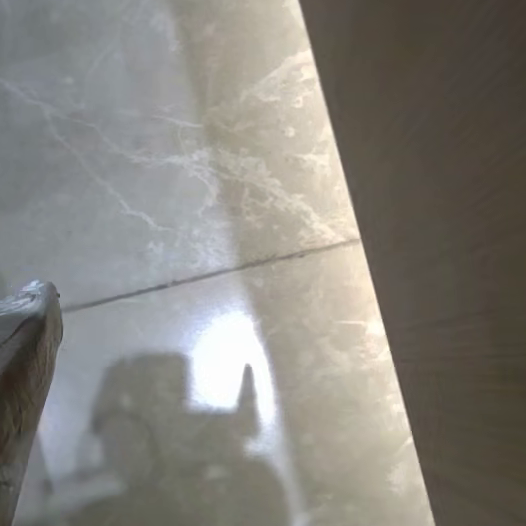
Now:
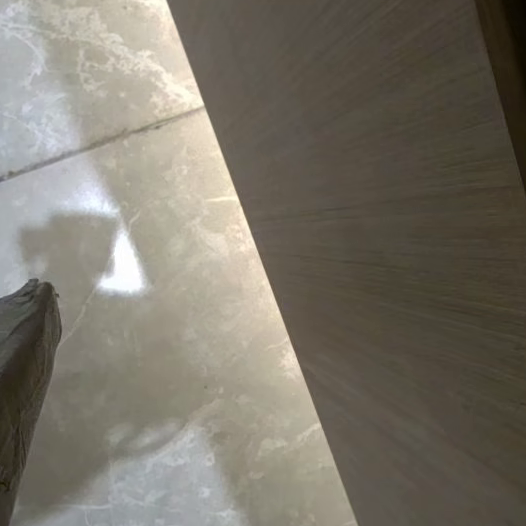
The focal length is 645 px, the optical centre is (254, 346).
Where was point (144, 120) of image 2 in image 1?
[291, 249]
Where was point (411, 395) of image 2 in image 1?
out of view
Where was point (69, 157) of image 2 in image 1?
[224, 273]
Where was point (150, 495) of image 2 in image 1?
out of view
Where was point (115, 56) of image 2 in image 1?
[273, 196]
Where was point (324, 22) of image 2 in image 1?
[490, 174]
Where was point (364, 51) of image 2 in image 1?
[522, 193]
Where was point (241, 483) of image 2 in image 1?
out of view
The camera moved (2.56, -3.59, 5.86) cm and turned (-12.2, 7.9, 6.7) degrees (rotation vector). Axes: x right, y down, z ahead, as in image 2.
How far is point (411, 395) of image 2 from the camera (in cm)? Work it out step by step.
In image 1: out of view, so can't triangulate
Estimated depth ~ 20.5 cm
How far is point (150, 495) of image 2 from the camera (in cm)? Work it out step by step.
In image 1: out of view, so can't triangulate
Estimated depth ~ 60.2 cm
